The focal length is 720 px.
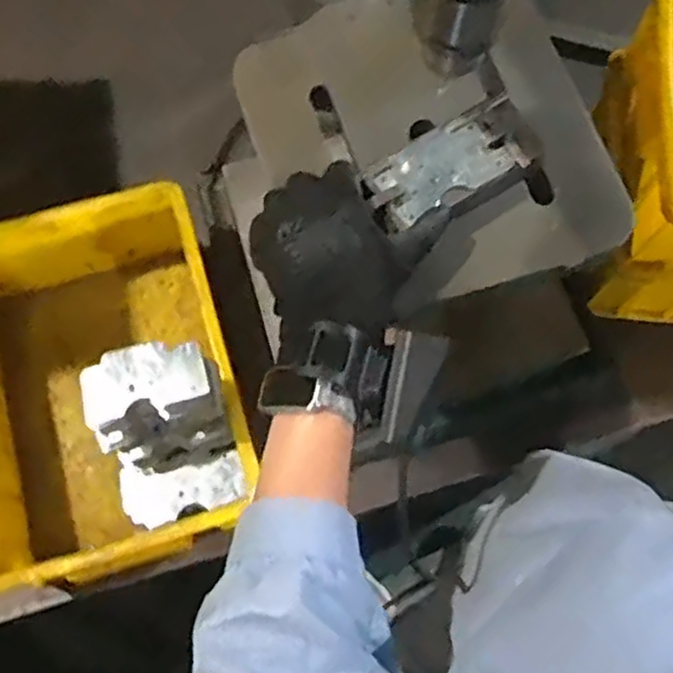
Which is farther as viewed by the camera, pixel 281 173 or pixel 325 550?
pixel 281 173

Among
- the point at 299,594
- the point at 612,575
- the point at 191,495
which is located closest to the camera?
the point at 612,575

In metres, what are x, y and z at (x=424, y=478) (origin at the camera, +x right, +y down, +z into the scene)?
(0.090, 0.146, 0.747)

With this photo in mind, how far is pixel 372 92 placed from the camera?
1.859ft

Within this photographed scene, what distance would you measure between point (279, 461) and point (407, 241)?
0.556 feet

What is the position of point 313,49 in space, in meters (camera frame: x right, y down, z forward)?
(-0.018, -0.227, 0.571)

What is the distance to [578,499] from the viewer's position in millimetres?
486

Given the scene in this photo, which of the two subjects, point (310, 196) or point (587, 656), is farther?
point (310, 196)

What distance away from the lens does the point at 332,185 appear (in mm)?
467

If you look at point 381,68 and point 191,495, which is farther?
point 191,495

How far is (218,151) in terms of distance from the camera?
2.640ft

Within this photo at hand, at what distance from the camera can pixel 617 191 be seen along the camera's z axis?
53.9 cm

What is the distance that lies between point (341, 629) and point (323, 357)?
0.470 ft

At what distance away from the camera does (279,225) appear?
0.46m

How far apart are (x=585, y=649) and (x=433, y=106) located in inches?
16.10

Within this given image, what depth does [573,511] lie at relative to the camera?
0.47 meters

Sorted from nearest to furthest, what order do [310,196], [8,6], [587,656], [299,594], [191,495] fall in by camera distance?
[587,656] → [299,594] → [310,196] → [191,495] → [8,6]

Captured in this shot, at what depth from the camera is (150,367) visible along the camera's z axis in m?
0.57

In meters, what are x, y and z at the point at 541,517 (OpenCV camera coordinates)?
(0.139, 0.122, 0.493)

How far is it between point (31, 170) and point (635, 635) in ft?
2.61

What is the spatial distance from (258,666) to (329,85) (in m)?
0.42

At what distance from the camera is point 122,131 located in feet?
2.87

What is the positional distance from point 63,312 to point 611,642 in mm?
682
